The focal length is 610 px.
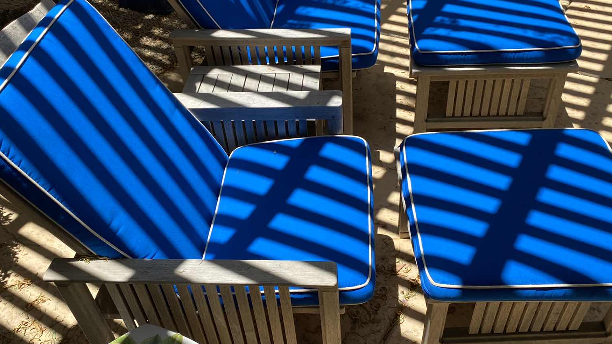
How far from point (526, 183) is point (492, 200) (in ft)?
0.49

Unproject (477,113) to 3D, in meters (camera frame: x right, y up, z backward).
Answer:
(0.86, 0.29, -3.05)

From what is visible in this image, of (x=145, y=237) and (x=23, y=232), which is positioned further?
(x=23, y=232)

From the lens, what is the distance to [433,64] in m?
2.83

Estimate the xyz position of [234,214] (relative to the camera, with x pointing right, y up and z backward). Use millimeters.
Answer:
(-246, -146, -2082)

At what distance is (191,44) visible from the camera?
8.85ft

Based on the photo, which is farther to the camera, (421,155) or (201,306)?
(421,155)

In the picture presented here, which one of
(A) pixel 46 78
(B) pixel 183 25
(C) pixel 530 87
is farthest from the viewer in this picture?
(B) pixel 183 25

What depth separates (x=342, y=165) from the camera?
2.23m

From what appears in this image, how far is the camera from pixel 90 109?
181 cm

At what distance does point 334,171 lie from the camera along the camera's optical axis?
220cm

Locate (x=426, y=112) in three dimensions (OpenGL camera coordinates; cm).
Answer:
(60, 29, -302)

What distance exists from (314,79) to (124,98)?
875 millimetres

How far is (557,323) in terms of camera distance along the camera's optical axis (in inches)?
80.9

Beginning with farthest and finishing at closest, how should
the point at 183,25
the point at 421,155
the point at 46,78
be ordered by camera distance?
the point at 183,25
the point at 421,155
the point at 46,78

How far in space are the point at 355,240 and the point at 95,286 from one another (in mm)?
1222

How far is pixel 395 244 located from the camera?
2.62 metres

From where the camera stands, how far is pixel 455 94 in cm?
297

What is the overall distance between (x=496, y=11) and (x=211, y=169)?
1716 millimetres

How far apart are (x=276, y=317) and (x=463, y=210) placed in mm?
715

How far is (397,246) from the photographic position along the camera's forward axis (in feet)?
8.57

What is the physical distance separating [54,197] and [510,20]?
2.29 meters

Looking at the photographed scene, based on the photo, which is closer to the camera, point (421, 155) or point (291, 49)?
point (421, 155)
